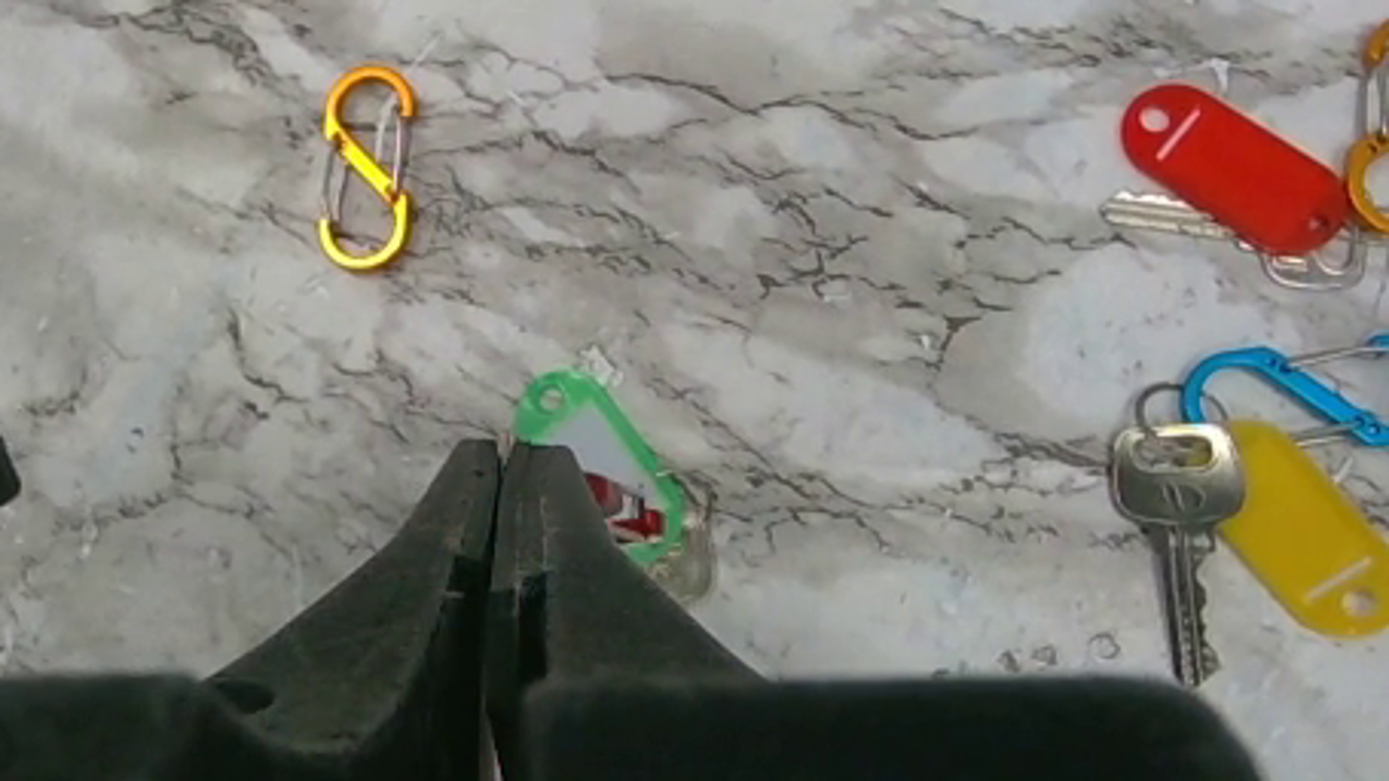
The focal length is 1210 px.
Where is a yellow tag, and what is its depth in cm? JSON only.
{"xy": [1301, 538], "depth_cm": 23.6}
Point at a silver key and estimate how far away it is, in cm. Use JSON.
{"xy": [1173, 477], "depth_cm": 24.3}
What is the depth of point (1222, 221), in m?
0.26
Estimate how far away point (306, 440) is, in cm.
28.4
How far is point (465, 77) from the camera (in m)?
0.29
